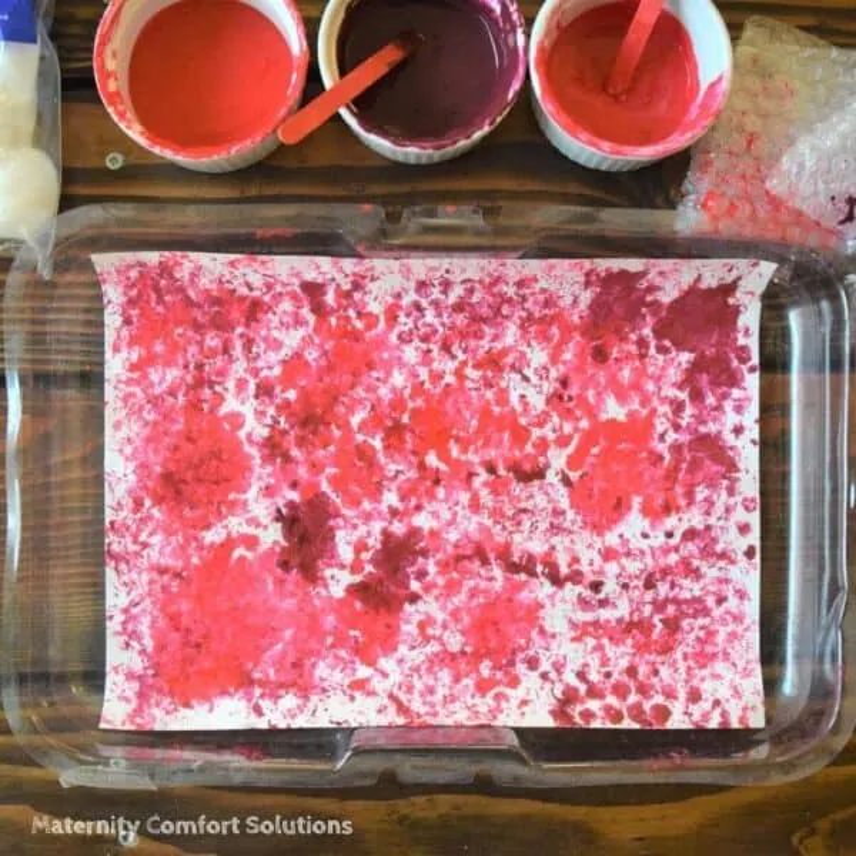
Question: Tell me if the painted paper is beyond 500 mm from the camera. Reply YES or NO.
Answer: YES

Question: Where along the depth axis is the orange popsicle stick at pixel (x=347, y=89), counting from the camera?
Answer: Its depth is about 634 mm.

Question: Find the depth of point (x=492, y=654).
Answer: Roughly 692 mm.

Question: I'd like the distance from the camera to point (x=842, y=4).
Answer: Point (x=842, y=4) sits about 687 mm away.

Question: camera to point (x=447, y=498) distance pls
Answer: It's roughly 696 mm from the lens.

Question: Where along the depth axis is point (x=293, y=330), counting from the camera?
Answer: About 692 mm from the camera.

Question: need distance the orange popsicle stick at pixel (x=347, y=89) to point (x=293, y=330)
Answer: I'd say 112 mm.

